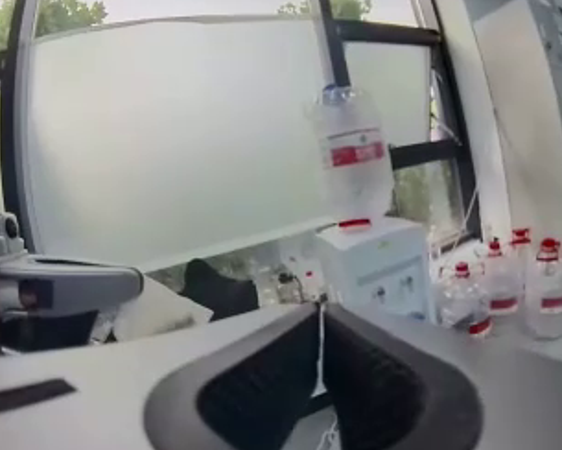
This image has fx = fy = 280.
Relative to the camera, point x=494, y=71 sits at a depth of 1.2 m.
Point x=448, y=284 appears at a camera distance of 1.2 m.
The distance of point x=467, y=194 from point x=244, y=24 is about 1.8 m.
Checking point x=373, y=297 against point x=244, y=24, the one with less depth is point x=373, y=297.
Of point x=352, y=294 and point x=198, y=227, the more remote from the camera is point x=198, y=227.
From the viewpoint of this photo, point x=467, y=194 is 1.7 m away.
